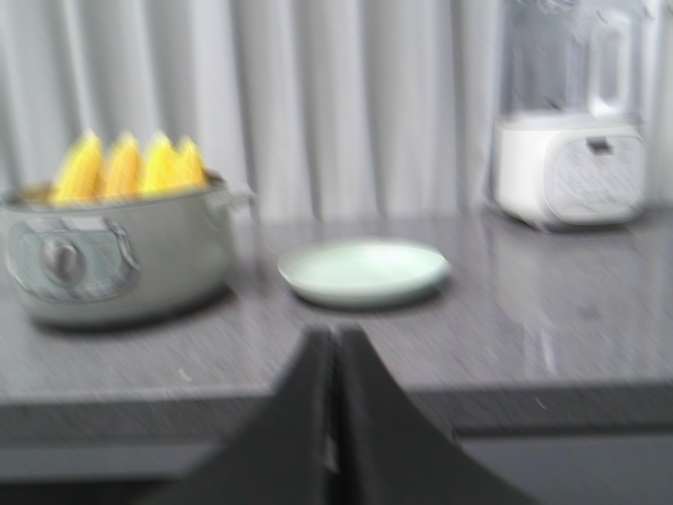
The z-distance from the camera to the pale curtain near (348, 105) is 969 millimeters.
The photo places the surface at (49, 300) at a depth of 509 millimeters.
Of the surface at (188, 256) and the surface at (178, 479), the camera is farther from the surface at (188, 256).
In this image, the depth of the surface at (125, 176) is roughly 654 millimeters.
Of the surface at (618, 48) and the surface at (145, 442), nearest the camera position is the surface at (145, 442).
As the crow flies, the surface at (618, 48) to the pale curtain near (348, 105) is 438 millimeters.
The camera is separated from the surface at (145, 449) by 437 millimeters.
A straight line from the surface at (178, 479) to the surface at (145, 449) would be 425 millimeters long.
